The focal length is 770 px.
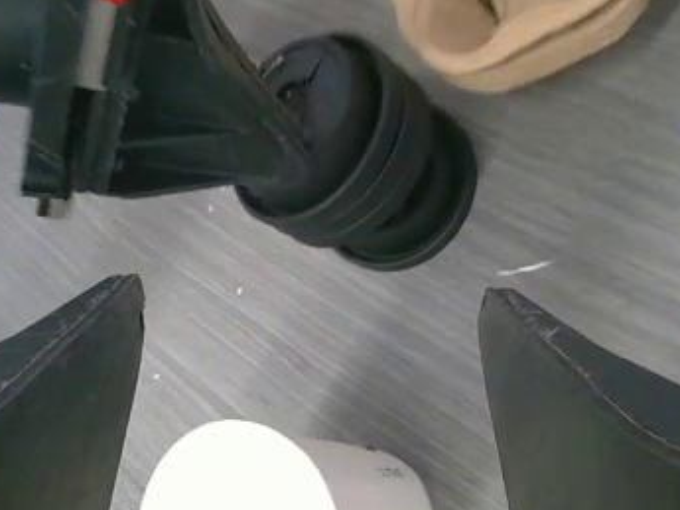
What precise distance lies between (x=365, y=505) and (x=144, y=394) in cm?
20.4

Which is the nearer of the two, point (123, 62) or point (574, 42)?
point (123, 62)

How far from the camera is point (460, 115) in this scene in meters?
0.382

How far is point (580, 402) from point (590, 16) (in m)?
0.241

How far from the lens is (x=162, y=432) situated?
1.440 feet

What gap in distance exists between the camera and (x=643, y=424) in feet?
0.272

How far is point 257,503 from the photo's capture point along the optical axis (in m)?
0.271

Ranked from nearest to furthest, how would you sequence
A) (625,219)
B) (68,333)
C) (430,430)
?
1. (68,333)
2. (625,219)
3. (430,430)

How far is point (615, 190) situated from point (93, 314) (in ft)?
0.892

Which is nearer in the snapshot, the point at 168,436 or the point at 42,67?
the point at 42,67

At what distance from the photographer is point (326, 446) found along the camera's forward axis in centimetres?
30.6

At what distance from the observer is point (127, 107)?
0.786 feet

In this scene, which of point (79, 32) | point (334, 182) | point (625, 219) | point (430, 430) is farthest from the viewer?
point (430, 430)

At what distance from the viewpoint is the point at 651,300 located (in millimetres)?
324

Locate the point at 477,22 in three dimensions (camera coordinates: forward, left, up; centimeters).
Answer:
(35.0, -6.3, 10.7)

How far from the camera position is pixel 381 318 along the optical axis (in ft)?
1.261

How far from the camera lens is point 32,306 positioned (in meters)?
0.514

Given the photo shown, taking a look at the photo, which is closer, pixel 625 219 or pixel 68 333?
pixel 68 333

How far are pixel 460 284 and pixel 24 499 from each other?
11.38 inches

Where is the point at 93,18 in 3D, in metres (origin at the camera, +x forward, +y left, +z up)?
(0.195, 0.064, 0.061)

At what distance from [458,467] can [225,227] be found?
0.187m

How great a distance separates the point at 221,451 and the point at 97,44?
152 mm

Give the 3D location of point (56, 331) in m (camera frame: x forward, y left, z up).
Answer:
(0.113, 0.042, -0.011)
